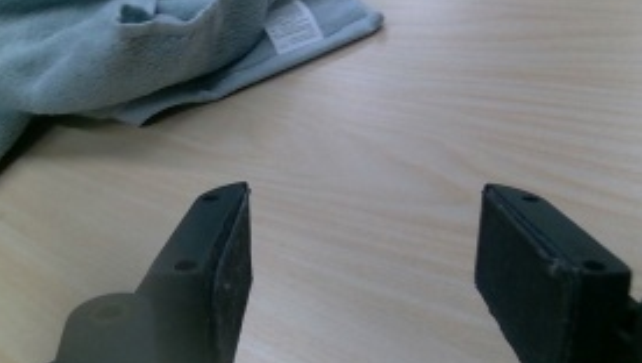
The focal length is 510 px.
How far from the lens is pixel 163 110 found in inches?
11.39

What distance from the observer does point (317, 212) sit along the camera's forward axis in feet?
0.675

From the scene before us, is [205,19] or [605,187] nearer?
[605,187]

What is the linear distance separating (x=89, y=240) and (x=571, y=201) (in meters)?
0.200

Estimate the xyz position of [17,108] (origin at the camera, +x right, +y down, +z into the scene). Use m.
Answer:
(-0.162, -0.039, 0.269)

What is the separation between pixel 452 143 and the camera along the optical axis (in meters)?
0.217

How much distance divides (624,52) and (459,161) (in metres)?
0.102

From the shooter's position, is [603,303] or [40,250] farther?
[40,250]

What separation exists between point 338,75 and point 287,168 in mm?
72

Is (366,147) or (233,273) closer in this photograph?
(233,273)

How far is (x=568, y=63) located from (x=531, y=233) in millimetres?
188

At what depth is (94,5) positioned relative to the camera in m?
0.312

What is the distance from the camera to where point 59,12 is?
299 millimetres

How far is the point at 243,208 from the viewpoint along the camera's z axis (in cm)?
9.6

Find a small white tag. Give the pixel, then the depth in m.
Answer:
[294,24], 0.306 m

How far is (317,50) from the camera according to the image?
0.290 m

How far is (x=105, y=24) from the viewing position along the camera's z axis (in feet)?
0.838

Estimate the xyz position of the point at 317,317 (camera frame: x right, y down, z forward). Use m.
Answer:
(-0.001, 0.046, 0.171)
